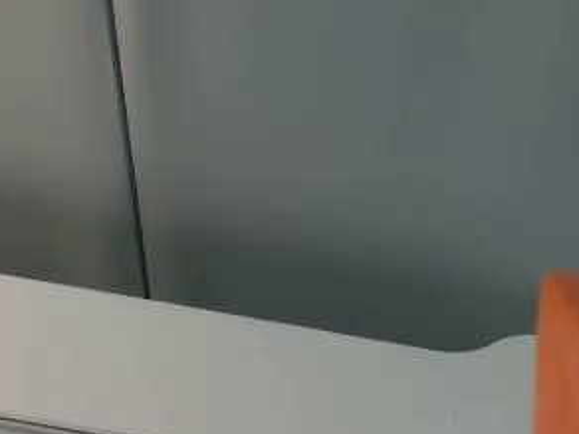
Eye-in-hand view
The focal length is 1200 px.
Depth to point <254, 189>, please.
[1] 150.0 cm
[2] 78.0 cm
[2] 78.0 cm
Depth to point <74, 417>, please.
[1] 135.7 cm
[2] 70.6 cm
[2] 70.6 cm
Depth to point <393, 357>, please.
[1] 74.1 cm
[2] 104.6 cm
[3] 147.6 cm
[1] 74.1 cm
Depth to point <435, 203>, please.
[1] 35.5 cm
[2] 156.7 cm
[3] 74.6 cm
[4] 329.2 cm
[3] 74.6 cm
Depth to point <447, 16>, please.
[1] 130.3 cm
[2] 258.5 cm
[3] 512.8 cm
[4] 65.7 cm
[4] 65.7 cm
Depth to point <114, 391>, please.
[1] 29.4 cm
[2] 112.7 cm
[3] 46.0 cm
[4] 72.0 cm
[4] 72.0 cm
